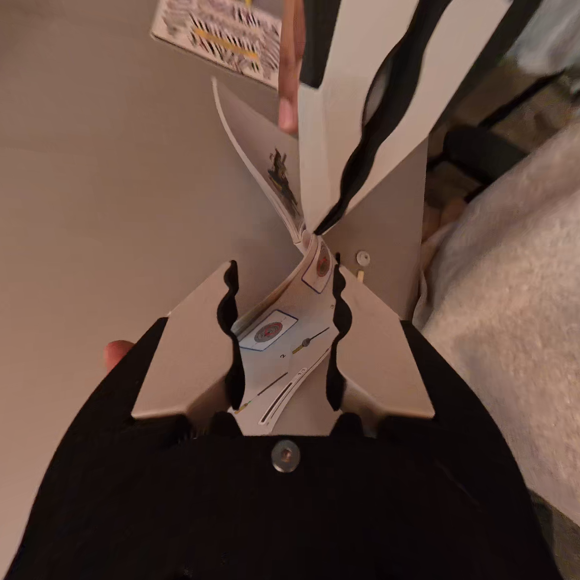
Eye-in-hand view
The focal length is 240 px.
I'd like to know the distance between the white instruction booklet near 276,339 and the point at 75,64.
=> Roughly 324 mm.
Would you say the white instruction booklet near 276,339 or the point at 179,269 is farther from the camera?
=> Farther: the point at 179,269
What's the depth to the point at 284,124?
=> It's 117 mm away.
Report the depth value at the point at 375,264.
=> That's 311 mm.
